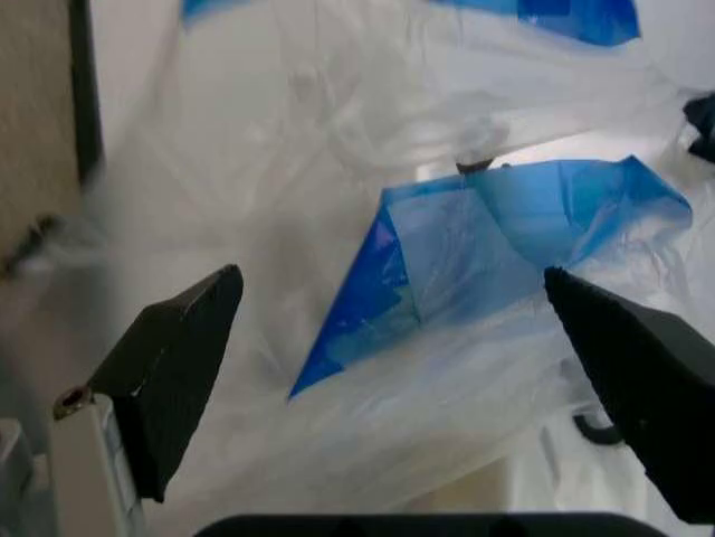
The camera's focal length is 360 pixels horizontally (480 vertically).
Tell me if point (x=384, y=133) is farther away than point (x=189, y=114). (Y/N) N
Point (x=332, y=168) — depth? Reply in plain English. Roughly 34.9cm from the viewpoint.
Which is nearer to the camera, would you say: point (x=273, y=175) or point (x=545, y=84)? Reply in plain English. Point (x=545, y=84), I think.
What is the distance between the camera and point (x=491, y=93)? Reply in plain English. Approximately 30.0cm.
What is the distance between the camera and point (x=403, y=118)? Reply in plain English. Somewhere near 32.9cm.
